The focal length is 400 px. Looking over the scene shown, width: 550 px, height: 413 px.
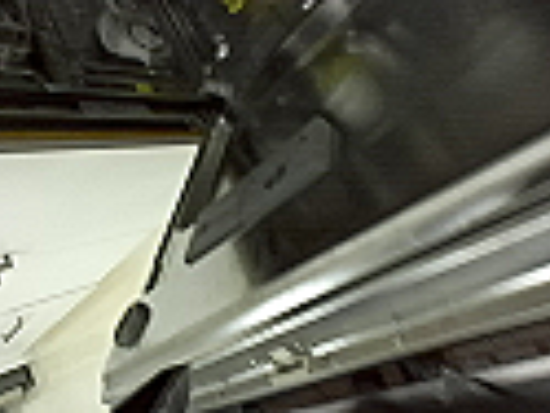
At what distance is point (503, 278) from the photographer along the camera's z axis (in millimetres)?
200

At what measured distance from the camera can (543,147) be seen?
0.190 meters

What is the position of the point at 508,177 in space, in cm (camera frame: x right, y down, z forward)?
(11.2, -1.4, 19.7)

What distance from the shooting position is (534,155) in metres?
0.192

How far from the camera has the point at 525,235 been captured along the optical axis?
19.2 centimetres

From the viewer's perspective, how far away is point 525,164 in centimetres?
19.3

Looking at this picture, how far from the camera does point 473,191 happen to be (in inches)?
8.11

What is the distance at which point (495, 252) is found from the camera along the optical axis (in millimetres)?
201

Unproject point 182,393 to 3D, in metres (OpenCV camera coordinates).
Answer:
(-0.024, 0.048, 0.100)

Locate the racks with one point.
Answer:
(24, 68)

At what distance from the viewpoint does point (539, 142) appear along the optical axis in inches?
7.58
